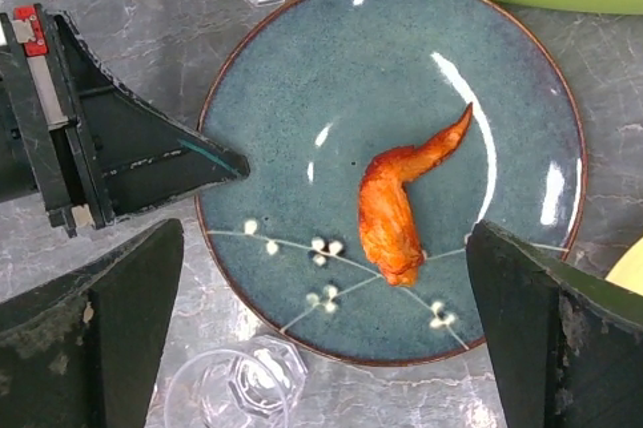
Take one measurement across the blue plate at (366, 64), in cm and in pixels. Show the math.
Real size ≈ 21.8 cm
Edges: (254, 309), (517, 21)
Size in the image = √((517 - 254)² + (309 - 21)²) = 390 px
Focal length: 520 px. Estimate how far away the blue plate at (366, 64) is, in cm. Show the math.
Distance = focal length × real size / size in the image = 520 × 21.8 / 390 = 29.1 cm
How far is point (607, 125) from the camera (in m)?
0.294
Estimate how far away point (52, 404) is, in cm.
8.0
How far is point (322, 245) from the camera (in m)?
0.314
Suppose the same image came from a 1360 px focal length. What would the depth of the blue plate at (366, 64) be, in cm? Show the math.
Distance = focal length × real size / size in the image = 1360 × 21.8 / 390 = 76.0 cm
